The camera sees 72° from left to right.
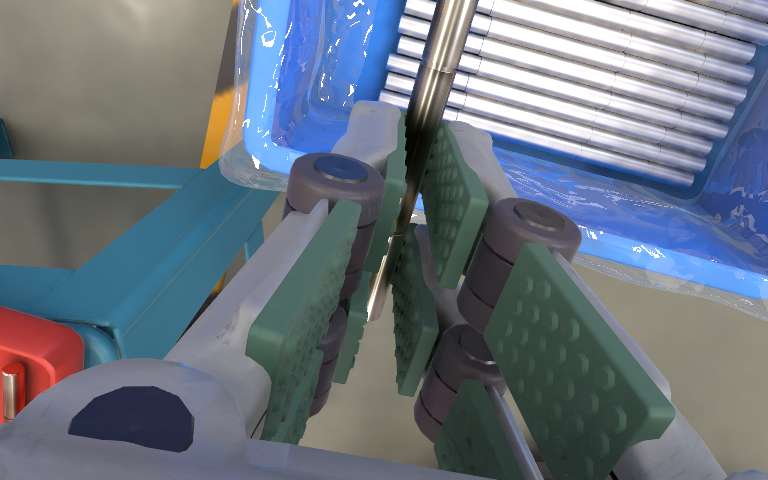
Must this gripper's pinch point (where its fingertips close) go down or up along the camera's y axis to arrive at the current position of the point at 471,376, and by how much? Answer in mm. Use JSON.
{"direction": "down", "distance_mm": 27}

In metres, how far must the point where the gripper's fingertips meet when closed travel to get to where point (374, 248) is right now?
0.032

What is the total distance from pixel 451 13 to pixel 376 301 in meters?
0.078

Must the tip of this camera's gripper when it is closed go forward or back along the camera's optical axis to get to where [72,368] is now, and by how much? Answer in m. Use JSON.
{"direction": "forward", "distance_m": 0.115}

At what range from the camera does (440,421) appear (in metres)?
0.106

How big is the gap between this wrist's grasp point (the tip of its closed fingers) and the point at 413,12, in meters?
0.219

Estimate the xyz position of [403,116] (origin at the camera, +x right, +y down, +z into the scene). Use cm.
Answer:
(0.5, -2.9, 12.6)

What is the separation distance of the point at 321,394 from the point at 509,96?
260 mm

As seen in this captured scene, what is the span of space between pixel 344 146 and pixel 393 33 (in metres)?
0.240

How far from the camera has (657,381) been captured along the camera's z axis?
0.198 ft

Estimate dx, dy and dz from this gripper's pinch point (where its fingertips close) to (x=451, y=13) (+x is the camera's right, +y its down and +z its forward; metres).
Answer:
(0.011, -0.047, -0.014)

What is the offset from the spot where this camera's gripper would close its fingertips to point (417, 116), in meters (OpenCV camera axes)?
(0.004, -0.028, -0.003)

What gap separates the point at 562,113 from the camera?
0.322 m

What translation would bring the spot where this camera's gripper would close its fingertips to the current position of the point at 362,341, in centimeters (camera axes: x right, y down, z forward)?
(-2.7, 11.0, 43.5)

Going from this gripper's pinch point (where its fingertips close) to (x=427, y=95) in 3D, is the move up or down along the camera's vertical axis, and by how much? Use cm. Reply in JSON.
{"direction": "up", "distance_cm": 3.2}

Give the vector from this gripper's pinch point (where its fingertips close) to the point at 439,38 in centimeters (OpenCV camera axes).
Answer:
(0.9, -4.3, -1.1)

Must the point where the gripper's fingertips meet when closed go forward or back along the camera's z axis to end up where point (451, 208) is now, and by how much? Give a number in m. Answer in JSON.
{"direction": "back", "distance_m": 0.027}

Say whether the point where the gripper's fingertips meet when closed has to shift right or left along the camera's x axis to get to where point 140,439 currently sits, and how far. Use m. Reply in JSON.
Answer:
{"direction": "left", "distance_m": 0.021}

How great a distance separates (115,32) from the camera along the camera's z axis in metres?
0.442

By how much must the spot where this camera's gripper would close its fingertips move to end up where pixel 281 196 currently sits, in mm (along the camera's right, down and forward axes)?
(-100, -39, 367)
